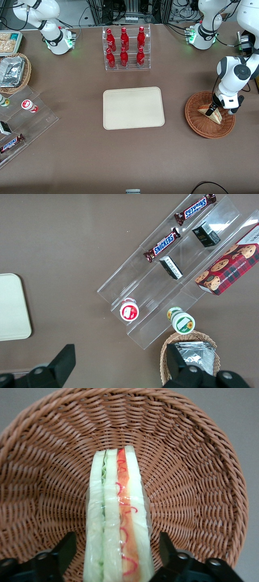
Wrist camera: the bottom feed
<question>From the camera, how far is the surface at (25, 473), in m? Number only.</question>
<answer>0.178</answer>
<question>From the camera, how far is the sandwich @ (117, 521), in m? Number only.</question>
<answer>0.125</answer>
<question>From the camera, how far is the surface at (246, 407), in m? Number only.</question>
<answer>0.238</answer>
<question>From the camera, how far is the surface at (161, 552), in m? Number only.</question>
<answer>0.140</answer>
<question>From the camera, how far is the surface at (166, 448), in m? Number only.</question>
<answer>0.211</answer>
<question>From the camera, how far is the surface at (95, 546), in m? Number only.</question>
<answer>0.118</answer>
